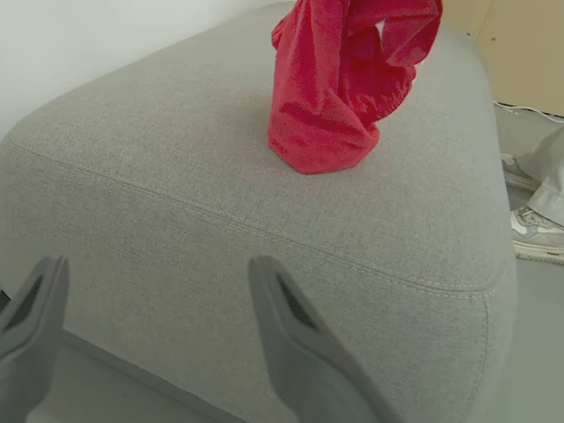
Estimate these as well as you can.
Input: What's the depth to the surface at [417, 166]?
A: 161.5 centimeters B: 47.2 centimeters C: 87.3 centimeters D: 25.5 centimeters
Output: B
Input: What's the camera's distance to the red garment at [354, 60]?
A: 19.8 centimeters B: 40.2 centimeters
Output: B
Input: Measure how far the light shoe at [559, 237] and the surface at [494, 367] are from each other.
A: 72.2 centimeters B: 153.9 centimeters C: 328.0 centimeters D: 33.9 centimeters
Output: A
Input: Find the distance between the red garment at [354, 60] and the surface at [39, 69].
A: 38.7 centimeters B: 69.5 centimeters C: 12.0 centimeters D: 21.6 centimeters
Output: A
Input: What distance separates the surface at [192, 331] from the camera?
A: 42.3 centimeters B: 24.6 centimeters
Output: A
